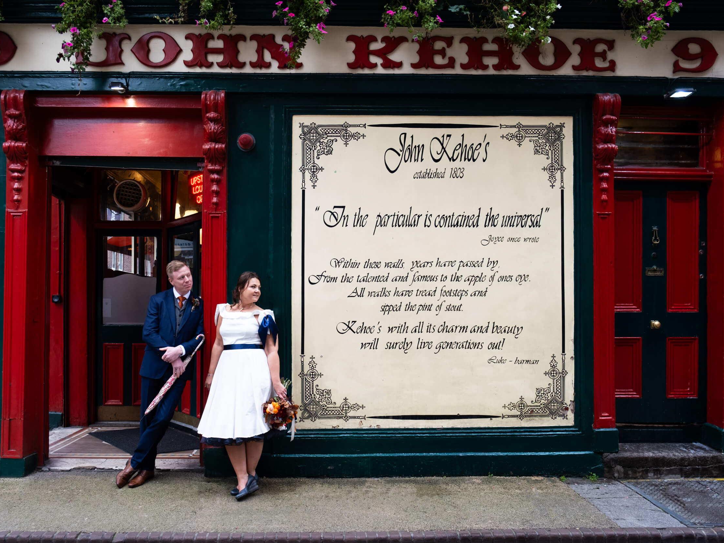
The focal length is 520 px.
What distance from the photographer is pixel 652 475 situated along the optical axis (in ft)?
17.0

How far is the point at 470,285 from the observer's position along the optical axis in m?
5.24

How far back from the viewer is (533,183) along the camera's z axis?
5.28 metres

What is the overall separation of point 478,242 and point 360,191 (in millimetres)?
1309

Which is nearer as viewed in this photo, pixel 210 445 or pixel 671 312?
pixel 210 445

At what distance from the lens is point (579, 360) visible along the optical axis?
17.2 ft

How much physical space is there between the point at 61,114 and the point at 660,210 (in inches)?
249

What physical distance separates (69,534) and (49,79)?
4.11 meters

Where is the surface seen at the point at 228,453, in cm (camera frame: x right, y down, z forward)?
(-120, 164, 465)

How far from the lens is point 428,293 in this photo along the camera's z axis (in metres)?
5.21

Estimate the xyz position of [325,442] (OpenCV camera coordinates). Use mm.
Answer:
(-355, 1681, 5087)

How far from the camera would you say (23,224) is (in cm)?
506

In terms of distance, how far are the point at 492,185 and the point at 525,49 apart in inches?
54.7

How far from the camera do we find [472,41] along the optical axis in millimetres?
5181

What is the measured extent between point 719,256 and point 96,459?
689cm

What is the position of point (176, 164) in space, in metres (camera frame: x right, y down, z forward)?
(-1.89, -1.10, 5.27)

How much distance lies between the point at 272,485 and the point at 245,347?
4.46 ft

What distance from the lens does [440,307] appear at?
17.1 ft

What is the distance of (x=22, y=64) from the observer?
5.05 meters
